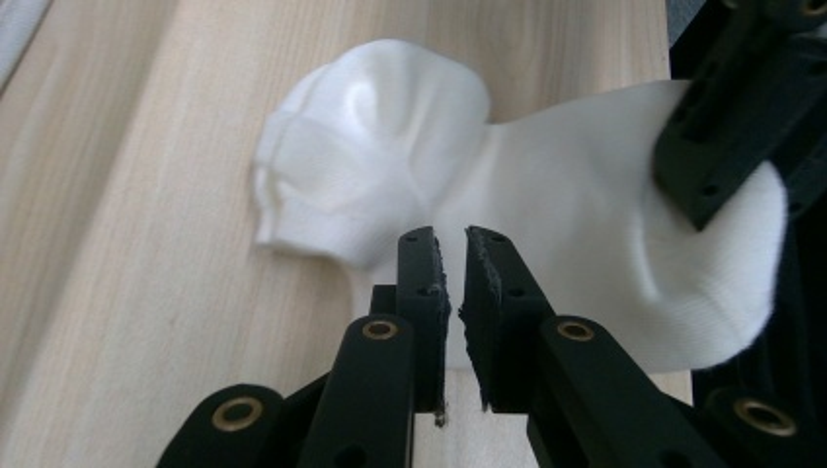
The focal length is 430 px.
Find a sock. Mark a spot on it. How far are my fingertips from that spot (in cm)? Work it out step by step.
Where the fingertips would meet: pixel (449, 262), depth ≈ 11.4 cm
Sock: pixel (547, 195), depth ≈ 11.0 cm
Ahead = object depth - fingertip depth = 11.0 - 11.4 = -0.4 cm
Right of the fingertips ≈ 2.5 cm
Down from the fingertips ≈ -1.7 cm
Distance = sqrt(ahead^2 + right^2 + down^2) = sqrt((-0.4)^2 + 2.5^2 + (-1.7)^2) = 3.0 cm
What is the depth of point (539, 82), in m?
0.17
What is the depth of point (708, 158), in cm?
8.6
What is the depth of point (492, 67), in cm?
16.6
